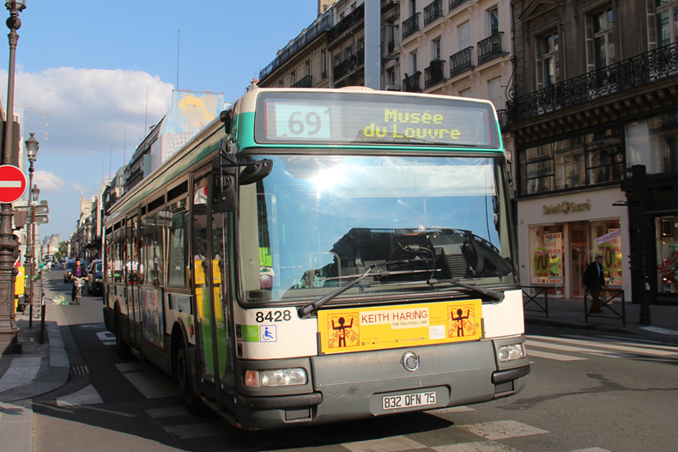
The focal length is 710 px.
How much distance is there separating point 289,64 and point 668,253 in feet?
126

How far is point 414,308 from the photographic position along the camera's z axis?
5255 mm

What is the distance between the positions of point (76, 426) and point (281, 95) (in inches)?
147

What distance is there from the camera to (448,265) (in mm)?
5492

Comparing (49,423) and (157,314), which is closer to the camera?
(49,423)

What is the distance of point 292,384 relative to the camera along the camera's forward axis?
16.2 feet

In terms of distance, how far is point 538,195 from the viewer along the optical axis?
2701cm

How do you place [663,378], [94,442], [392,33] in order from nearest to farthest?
1. [94,442]
2. [663,378]
3. [392,33]

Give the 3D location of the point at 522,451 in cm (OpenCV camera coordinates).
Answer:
(134, 165, 523)

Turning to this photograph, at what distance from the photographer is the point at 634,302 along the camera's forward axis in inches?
876

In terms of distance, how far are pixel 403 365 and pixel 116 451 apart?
8.02 feet

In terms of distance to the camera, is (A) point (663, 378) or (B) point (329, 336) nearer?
(B) point (329, 336)

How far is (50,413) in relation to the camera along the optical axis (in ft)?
24.1

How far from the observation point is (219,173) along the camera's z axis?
5.06 meters

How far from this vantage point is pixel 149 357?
9232mm

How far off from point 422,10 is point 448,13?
2.88 m

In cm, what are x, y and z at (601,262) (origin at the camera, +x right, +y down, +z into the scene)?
(899, 125, 2432)

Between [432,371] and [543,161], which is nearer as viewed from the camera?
[432,371]

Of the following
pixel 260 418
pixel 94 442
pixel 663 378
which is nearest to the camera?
pixel 260 418

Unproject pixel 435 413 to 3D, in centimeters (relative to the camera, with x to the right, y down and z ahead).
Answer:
(89, 173, 659)

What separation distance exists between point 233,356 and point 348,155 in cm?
175

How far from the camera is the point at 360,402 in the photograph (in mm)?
5040

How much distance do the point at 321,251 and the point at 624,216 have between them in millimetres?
20132
